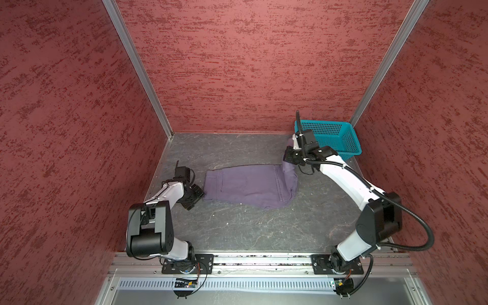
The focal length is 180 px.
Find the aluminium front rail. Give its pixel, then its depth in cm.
(253, 267), 75.1 cm
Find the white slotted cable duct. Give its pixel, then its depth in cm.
(122, 285), 71.0 cm
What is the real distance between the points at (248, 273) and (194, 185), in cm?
43.2
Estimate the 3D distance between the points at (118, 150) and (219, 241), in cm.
58.6
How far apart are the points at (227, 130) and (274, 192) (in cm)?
55.8
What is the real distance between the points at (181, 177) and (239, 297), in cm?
50.6
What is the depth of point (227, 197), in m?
0.918
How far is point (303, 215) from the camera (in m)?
0.897
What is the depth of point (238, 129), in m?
1.256
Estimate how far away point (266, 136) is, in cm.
124.0
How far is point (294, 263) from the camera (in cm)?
77.1
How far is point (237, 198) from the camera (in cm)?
92.1
